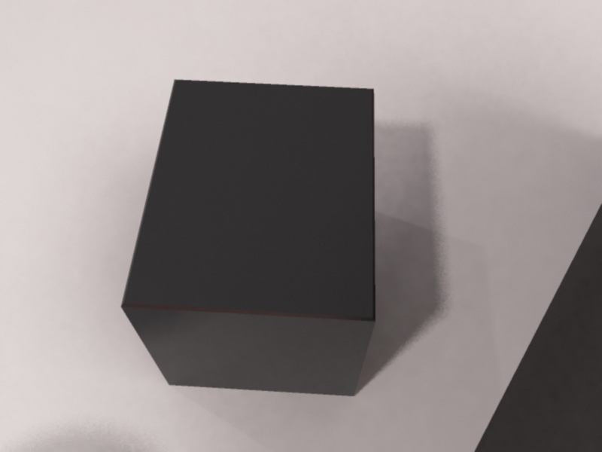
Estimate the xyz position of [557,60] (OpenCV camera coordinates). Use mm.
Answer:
(142, -91, 330)

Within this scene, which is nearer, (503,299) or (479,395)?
(479,395)

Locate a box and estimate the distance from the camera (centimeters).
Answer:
(259,239), 18.1 centimeters

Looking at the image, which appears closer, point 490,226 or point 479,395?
point 479,395

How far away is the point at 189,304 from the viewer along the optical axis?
6.68 inches

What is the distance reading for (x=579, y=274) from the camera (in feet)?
0.728

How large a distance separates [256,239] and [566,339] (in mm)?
96

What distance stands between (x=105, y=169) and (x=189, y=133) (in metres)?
0.104

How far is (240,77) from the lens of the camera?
322 mm

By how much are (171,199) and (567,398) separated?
124 millimetres

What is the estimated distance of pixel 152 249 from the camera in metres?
0.179

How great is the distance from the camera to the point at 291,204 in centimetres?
18.8

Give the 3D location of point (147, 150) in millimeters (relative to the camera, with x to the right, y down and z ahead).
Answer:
(-76, -37, 296)

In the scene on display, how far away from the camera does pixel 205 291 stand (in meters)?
0.172

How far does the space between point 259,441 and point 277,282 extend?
0.082 m

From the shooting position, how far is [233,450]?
0.222 metres

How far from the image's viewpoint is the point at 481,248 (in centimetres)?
26.8

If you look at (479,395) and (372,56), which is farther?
(372,56)
